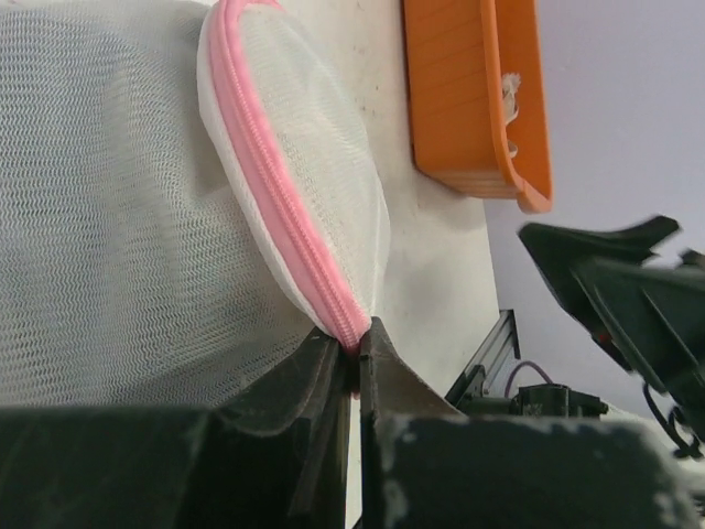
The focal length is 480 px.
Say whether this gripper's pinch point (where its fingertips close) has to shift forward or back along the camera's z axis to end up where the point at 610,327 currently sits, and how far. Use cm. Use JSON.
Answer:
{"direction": "forward", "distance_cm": 10.1}

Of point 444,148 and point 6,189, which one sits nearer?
point 6,189

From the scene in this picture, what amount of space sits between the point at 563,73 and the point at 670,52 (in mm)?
136

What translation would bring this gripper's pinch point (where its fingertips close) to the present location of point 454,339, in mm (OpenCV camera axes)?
(124, 74, 429)

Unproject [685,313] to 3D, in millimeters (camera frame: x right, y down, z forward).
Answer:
(178, 26, 245)

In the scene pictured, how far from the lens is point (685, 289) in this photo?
0.798 ft

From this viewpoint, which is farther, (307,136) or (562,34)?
(562,34)

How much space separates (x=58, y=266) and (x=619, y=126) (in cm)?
74.2

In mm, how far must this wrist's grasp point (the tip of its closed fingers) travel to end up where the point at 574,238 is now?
235

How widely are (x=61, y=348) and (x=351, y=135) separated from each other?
0.107m

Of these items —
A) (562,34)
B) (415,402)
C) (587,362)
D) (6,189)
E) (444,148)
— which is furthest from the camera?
(587,362)

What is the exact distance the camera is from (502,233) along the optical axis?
777mm

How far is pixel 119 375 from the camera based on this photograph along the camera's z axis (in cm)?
13.4

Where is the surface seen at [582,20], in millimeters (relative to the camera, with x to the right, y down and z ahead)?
(329, -349, 668)

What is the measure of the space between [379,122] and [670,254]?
49.8 cm

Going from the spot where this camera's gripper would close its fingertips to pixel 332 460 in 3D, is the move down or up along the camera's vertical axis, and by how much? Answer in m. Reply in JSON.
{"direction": "down", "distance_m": 0.019}

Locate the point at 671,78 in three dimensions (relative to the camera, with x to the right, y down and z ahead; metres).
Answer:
(0.434, -0.252, 0.627)

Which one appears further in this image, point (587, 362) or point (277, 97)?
point (587, 362)

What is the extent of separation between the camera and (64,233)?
0.121m

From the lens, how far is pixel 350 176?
6.09 inches

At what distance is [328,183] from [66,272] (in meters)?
0.074

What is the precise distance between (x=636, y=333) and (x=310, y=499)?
24.2 cm

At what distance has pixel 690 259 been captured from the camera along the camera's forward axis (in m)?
0.312

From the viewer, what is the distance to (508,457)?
0.102ft

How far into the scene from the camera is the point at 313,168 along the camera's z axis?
0.138m

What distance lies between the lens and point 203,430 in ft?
0.120

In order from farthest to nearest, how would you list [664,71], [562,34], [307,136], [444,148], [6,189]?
[562,34] → [664,71] → [444,148] → [307,136] → [6,189]
